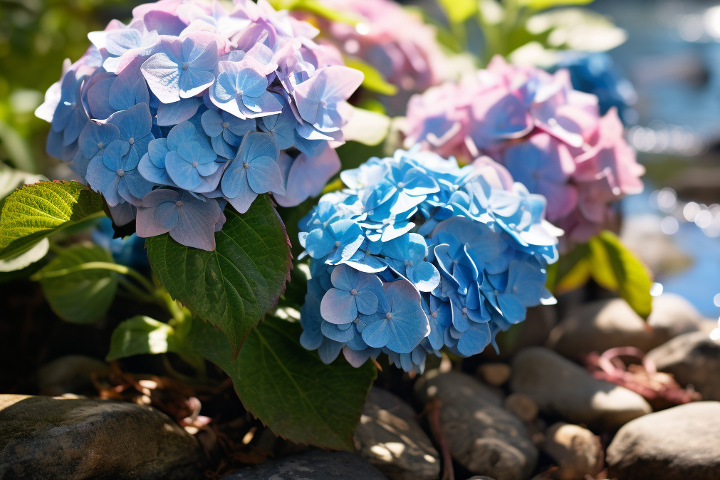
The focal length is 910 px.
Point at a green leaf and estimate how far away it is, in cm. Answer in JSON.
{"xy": [290, 382], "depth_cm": 51.0}
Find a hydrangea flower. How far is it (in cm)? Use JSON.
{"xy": [200, 113], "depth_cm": 46.8}
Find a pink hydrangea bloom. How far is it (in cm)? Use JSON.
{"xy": [533, 139], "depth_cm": 59.4}
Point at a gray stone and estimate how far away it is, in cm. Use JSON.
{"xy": [689, 455], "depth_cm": 54.8}
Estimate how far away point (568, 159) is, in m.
0.59
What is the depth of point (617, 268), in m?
0.65
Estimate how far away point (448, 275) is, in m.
0.47
